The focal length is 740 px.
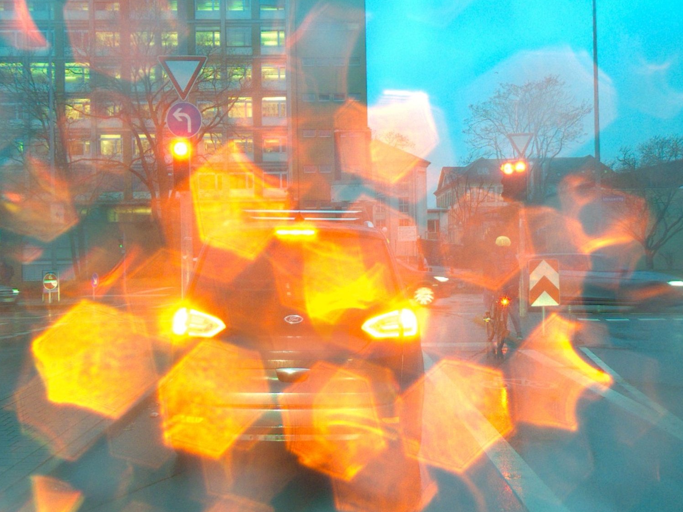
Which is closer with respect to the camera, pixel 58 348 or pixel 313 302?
pixel 313 302

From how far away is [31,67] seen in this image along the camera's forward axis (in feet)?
38.4

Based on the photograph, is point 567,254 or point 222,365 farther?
point 567,254

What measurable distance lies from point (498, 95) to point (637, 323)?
5.71 meters

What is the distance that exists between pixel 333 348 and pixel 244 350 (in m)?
0.56

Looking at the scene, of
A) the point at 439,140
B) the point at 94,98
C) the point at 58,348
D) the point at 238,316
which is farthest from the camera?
the point at 58,348

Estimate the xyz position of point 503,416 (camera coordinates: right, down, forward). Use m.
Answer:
(2.70, 2.55, 12.28)

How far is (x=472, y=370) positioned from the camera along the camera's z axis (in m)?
12.5

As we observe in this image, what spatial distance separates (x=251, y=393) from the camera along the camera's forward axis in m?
4.62

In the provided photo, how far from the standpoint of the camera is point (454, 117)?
618 inches

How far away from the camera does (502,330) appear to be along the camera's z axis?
12.5 m

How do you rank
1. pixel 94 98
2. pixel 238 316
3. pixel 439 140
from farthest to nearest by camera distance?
pixel 439 140 > pixel 94 98 > pixel 238 316

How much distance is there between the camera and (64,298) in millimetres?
28652

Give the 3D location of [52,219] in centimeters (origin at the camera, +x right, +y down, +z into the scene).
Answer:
(-1149, -139, 2955)

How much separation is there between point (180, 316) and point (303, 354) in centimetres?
80

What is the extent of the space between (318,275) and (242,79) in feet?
28.2

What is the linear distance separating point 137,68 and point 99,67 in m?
0.61

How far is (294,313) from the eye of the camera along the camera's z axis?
15.6 feet

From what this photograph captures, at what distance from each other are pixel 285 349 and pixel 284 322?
160 millimetres

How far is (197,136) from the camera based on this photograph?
1258 cm

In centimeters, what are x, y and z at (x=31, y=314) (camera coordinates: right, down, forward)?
(-1174, 212, 2813)

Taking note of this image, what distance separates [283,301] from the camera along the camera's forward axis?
15.5 ft

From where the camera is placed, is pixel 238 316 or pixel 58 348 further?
pixel 58 348
